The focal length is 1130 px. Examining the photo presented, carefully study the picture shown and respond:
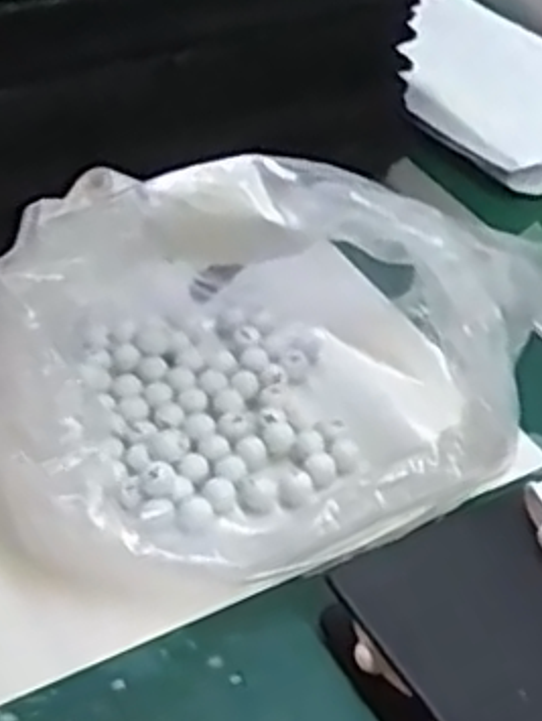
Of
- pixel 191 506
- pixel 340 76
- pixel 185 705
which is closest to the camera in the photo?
pixel 185 705

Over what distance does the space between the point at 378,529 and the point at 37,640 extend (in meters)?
0.159

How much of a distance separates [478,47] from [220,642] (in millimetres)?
522

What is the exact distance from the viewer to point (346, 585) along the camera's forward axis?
1.611 feet

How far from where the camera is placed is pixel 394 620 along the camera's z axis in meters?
0.481

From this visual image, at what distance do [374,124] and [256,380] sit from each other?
0.900 ft

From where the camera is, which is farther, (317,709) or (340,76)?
(340,76)

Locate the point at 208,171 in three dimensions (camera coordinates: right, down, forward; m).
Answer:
(-0.028, -0.083, 0.527)

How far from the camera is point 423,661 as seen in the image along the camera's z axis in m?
0.467

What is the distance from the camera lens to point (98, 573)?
1.617ft

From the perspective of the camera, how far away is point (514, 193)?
31.50 inches

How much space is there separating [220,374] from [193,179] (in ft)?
0.408

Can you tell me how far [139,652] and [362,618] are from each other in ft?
0.322

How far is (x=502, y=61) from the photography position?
861mm

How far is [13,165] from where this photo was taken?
65.0cm

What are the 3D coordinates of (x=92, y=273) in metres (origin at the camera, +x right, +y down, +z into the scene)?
(-0.082, -0.039, 0.538)

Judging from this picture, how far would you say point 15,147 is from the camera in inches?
25.33

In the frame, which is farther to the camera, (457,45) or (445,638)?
(457,45)

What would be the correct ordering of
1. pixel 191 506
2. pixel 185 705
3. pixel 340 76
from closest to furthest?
pixel 185 705 < pixel 191 506 < pixel 340 76

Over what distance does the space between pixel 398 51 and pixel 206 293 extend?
219 millimetres

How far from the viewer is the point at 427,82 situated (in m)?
0.804

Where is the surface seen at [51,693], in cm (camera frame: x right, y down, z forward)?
(-9.2, 13.9, 46.7)
